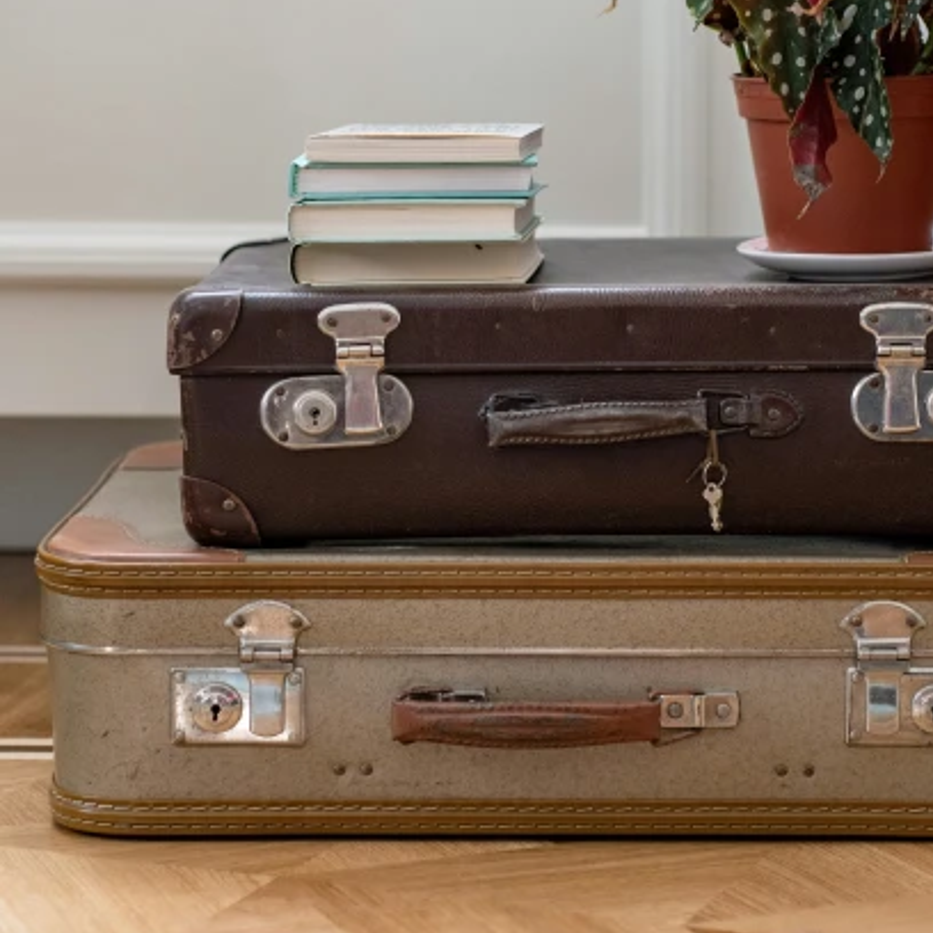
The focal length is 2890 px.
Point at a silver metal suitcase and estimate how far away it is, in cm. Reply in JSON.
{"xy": [561, 682], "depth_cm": 192.1}
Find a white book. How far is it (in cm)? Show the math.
Position in the image: (410, 220)
Edges: (291, 225), (533, 216)
Size in the image = sqrt((533 - 291)^2 + (225 - 216)^2) = 242 px
True size ≈ 16.2 cm
Depth = focal length * true size / size in the image = 2890 * 16.2 / 242 = 193.5 cm
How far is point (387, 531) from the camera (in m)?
1.938
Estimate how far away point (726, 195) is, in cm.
240.8
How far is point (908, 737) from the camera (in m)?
1.918
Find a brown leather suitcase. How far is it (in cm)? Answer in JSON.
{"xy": [636, 403], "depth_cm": 191.0}
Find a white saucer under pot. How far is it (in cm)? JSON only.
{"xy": [872, 264], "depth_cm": 196.4}
